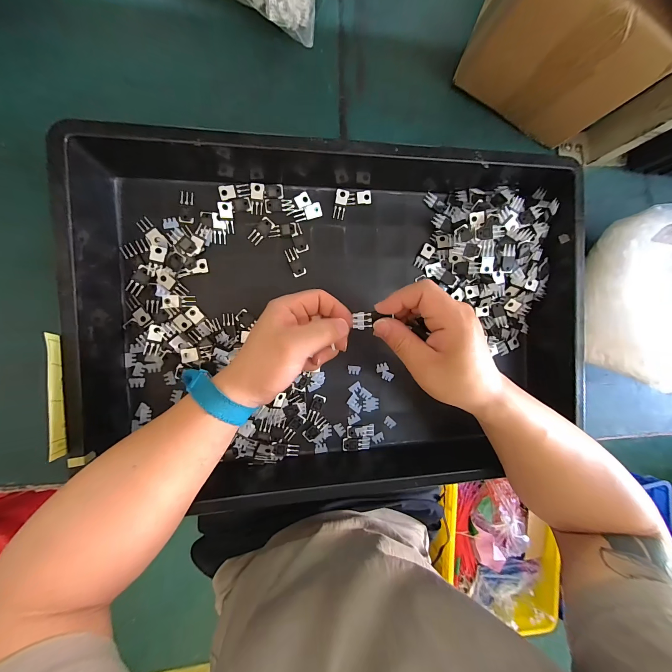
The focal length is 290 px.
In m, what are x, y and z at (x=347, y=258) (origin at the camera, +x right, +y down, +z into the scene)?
(0.015, -0.098, 0.370)

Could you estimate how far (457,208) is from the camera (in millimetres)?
375

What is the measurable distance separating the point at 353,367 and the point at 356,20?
43.9 centimetres

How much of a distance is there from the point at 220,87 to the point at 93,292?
28.5 cm

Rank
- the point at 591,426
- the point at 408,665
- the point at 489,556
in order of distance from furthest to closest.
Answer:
the point at 489,556 > the point at 591,426 > the point at 408,665

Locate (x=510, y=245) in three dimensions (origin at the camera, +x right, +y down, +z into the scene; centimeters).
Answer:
(21.1, -11.0, 35.2)

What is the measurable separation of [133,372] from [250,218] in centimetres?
22.2

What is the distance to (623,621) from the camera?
8.82 inches

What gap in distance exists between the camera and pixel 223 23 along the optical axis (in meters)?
0.351

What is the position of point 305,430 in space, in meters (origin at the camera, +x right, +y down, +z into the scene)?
(-0.039, 0.119, 0.367)

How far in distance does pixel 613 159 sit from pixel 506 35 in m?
0.252

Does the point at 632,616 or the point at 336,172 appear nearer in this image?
the point at 632,616

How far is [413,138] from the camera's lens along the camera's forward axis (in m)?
0.376

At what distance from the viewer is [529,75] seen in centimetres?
34.3

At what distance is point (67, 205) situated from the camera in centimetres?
26.0

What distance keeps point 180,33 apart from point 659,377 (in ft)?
2.307

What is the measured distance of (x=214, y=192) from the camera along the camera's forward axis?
0.336 metres

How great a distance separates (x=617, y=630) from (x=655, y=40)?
50.7 centimetres

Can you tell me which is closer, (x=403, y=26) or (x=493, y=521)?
(x=403, y=26)

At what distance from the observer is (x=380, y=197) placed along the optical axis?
371 mm

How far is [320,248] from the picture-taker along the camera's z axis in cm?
36.3

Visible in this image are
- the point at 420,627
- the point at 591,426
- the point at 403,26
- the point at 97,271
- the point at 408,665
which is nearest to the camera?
the point at 408,665
